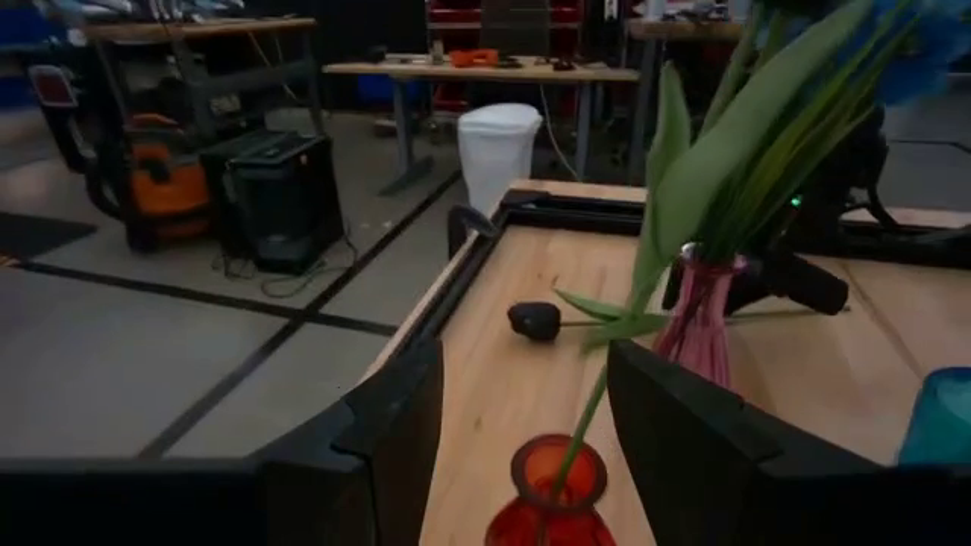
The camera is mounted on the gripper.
Question: How far are the gripper fingertips from the red vase at (545, 484)? Use a full sentence.
Answer: From the fingertips, the distance to the red vase at (545, 484) comes to 98 millimetres.

